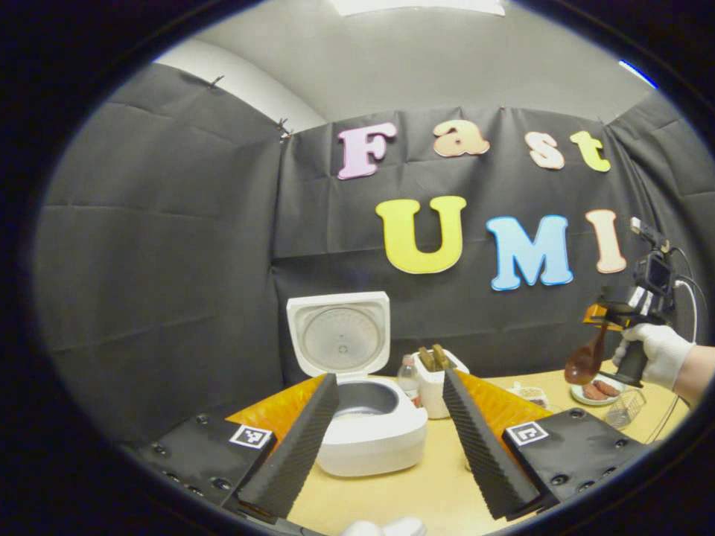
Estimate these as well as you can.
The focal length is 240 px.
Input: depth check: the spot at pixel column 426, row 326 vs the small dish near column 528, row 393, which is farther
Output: The spot at pixel column 426, row 326
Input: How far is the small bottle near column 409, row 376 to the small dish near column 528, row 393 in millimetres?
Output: 403 mm
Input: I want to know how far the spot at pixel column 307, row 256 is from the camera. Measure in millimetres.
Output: 1039 mm
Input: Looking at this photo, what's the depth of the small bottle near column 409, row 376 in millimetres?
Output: 603 mm
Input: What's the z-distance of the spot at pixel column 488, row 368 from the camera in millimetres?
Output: 773 mm
